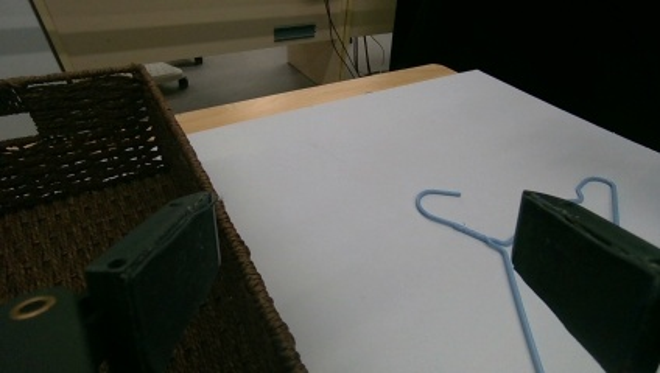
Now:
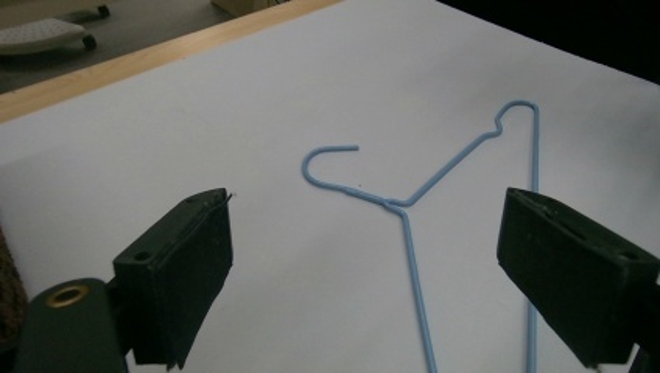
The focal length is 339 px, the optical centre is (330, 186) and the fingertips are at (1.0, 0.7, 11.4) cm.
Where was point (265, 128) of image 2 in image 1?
[382, 168]
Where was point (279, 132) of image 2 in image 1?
[394, 173]
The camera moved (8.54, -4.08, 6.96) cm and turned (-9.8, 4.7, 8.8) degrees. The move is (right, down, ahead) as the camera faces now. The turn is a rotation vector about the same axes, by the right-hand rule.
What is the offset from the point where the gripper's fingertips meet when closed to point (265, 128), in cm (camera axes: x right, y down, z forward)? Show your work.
Same point in image 1: (382, 168)
Lens distortion: small
Without the rotation = (382, 168) rotated by (9.8, -4.7, -8.8) degrees = (347, 104)
Shift in x = 347 - 265 = 82 px
Pixels from centre = 347 - 330 = 17 px
Depth = (focal length * move right - pixels from centre * move ahead) / shift = (339 * 8.54 - 17 * 6.96) / 82 = (2895.06 - 118.32) / 82 = 2776.74 / 82 = 33.9 cm
Right of the camera = (x - centre x) * depth / focal length = (265 - 330) * 33.9 / 339 = -6.5 cm
Down from the camera = (y - centre y) * depth / focal length = (128 - 186) * 33.9 / 339 = -5.8 cm
From the fingertips = (right, down, depth) - fingertips = (-6.5, -5.8, 33.9) - (1.0, 0.7, 11.4) = (-7.5, -6.5, 22.5) cm
Is that point where the fingertips would close? no
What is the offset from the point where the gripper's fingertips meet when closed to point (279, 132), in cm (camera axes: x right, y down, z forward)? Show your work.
Same point in image 1: (394, 173)
Lens distortion: small
Without the rotation = (394, 173) rotated by (9.8, -4.7, -8.8) degrees = (360, 107)
Shift in x = 360 - 279 = 81 px
Pixels from centre = 360 - 330 = 30 px
Depth = (focal length * move right - pixels from centre * move ahead) / shift = (339 * 8.54 - 30 * 6.96) / 81 = (2895.06 - 208.8) / 81 = 2686.26 / 81 = 33.2 cm
Right of the camera = (x - centre x) * depth / focal length = (279 - 330) * 33.2 / 339 = -5.0 cm
Down from the camera = (y - centre y) * depth / focal length = (132 - 186) * 33.2 / 339 = -5.3 cm
From the fingertips = (right, down, depth) - fingertips = (-5.0, -5.3, 33.2) - (1.0, 0.7, 11.4) = (-6.0, -6.0, 21.8) cm
Is that point where the fingertips would close? no
